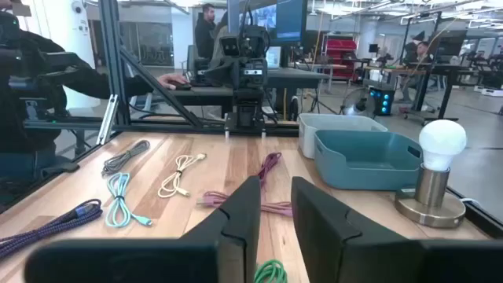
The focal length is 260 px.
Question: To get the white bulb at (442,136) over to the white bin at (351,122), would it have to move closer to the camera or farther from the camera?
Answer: farther

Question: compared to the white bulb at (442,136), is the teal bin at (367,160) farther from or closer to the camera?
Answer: farther

